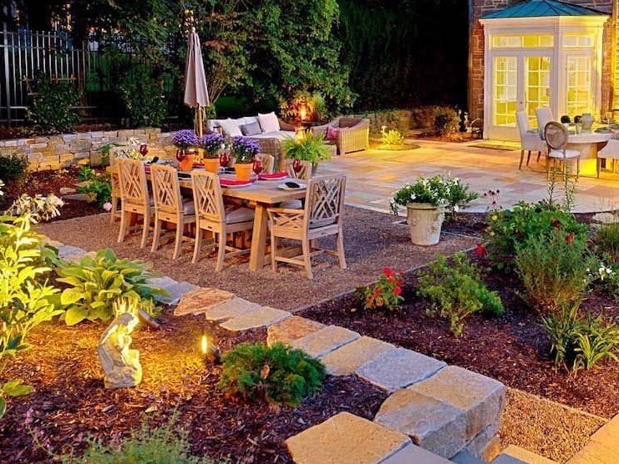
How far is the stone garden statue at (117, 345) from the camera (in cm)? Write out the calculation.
Endpoints: (119, 314), (123, 388)
True span: about 36.9 cm
Span in pixels = sqrt((123 - 119)^2 + (388 - 314)^2) = 74 px
Focal length: about 750 px
Distance = focal length * true span / span in pixels = 750 * 36.9 / 74 = 374.0 cm
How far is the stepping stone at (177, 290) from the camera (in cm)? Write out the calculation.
Endpoints: (148, 279), (192, 291)
True span: about 34.1 cm
Span in pixels = sqrt((192 - 148)^2 + (291 - 279)^2) = 46 px
Distance = focal length * true span / span in pixels = 750 * 34.1 / 46 = 556.0 cm
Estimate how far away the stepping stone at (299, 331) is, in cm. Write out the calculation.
Endpoints: (269, 344), (316, 321)
True span: about 32.6 cm
Span in pixels = sqrt((316 - 269)^2 + (344 - 321)^2) = 52 px
Distance = focal length * true span / span in pixels = 750 * 32.6 / 52 = 470.2 cm
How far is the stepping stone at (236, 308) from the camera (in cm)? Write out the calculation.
Endpoints: (206, 319), (251, 302)
True span: about 33.8 cm
Span in pixels = sqrt((251 - 206)^2 + (319 - 302)^2) = 48 px
Distance = focal length * true span / span in pixels = 750 * 33.8 / 48 = 528.1 cm
